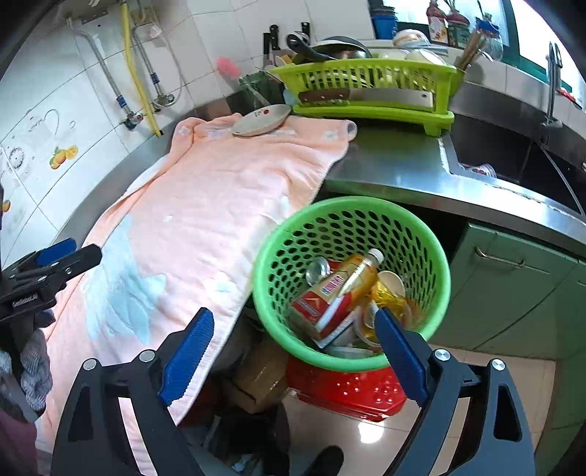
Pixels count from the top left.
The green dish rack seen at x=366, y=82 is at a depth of 14.3 in.
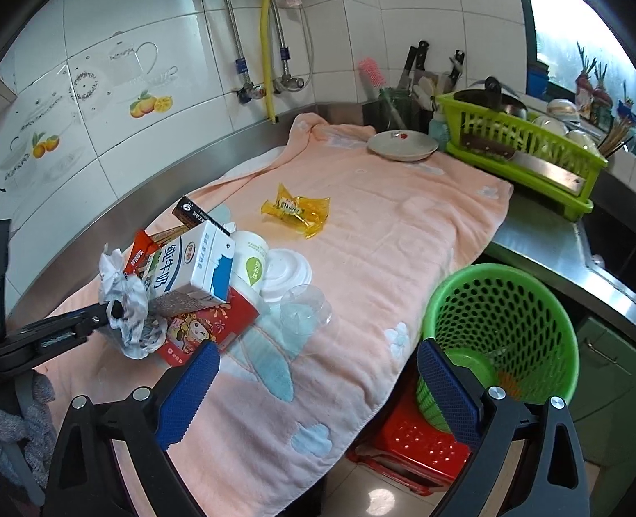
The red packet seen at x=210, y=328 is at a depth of 8.6 in.
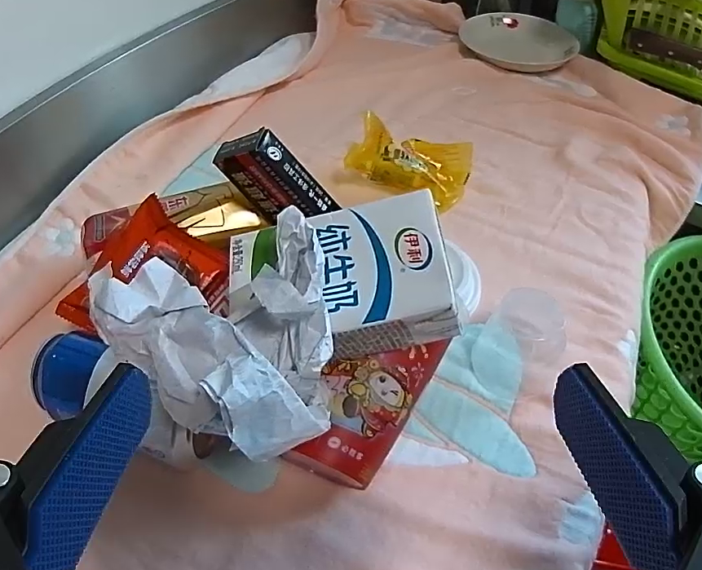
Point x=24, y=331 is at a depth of 13.4 in.
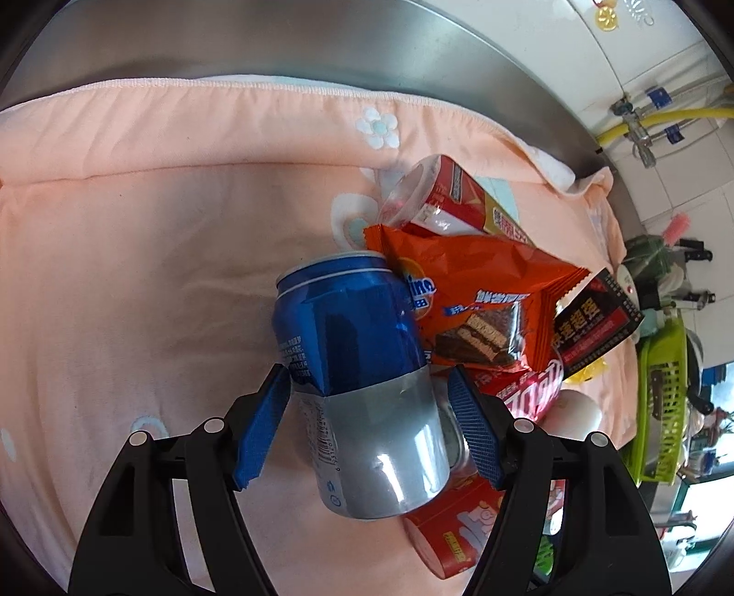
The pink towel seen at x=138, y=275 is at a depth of 4.5 in.
